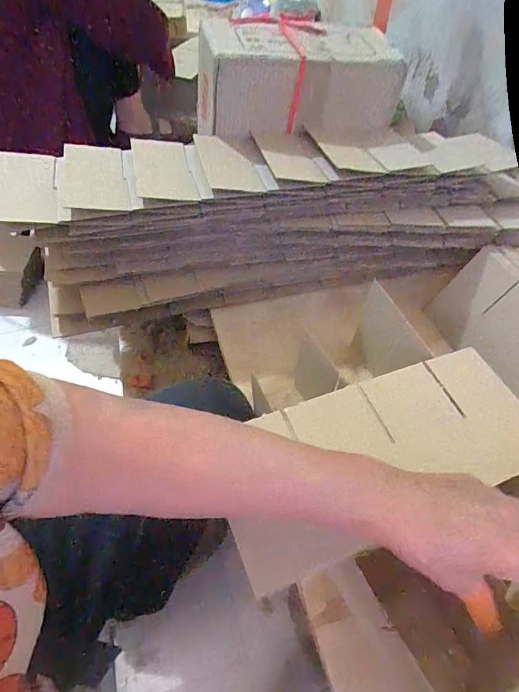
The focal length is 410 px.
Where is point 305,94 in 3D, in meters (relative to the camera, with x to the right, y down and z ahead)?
(0.063, -0.345, 0.559)

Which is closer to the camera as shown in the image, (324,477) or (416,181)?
(324,477)

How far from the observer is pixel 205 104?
1.886ft

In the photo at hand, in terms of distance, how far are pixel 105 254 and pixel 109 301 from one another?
0.230 feet

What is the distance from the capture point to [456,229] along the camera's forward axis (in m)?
0.575

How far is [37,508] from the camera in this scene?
0.822 ft

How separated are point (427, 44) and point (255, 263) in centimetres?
88.0

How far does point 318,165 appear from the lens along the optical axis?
57.6cm

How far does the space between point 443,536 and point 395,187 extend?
446 mm

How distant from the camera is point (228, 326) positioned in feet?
2.038

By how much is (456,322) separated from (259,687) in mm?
638

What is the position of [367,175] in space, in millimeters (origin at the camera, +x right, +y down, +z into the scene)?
(139, -220, 526)

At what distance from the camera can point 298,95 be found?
554 millimetres

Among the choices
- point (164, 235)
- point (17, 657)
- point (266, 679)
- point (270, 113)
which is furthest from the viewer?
point (266, 679)

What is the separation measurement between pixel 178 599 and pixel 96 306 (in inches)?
19.47

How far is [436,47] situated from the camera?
3.333 ft

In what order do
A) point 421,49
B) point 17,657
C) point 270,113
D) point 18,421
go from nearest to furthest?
point 18,421 < point 17,657 < point 270,113 < point 421,49

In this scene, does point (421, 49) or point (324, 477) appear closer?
point (324, 477)

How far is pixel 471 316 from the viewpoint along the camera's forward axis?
1.950 feet

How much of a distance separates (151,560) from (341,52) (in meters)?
0.761

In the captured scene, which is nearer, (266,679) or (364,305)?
(364,305)

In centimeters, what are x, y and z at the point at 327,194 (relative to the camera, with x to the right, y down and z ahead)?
(8.8, -19.8, 53.0)

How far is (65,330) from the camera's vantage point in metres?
0.576
